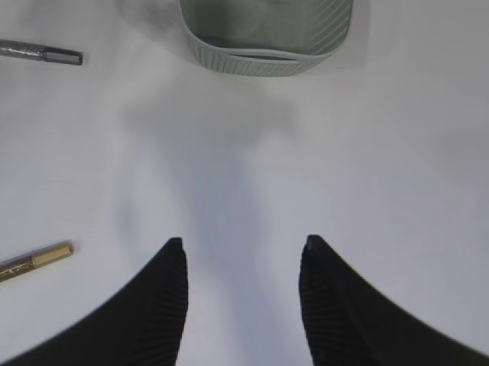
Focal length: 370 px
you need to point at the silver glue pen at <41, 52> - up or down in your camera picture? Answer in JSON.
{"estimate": "up"}
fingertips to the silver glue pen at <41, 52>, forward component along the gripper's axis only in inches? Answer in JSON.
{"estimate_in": 11.1}
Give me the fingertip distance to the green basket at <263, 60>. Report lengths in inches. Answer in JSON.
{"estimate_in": 9.2}
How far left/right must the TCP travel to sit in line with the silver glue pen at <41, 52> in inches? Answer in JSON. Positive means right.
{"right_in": -7.3}
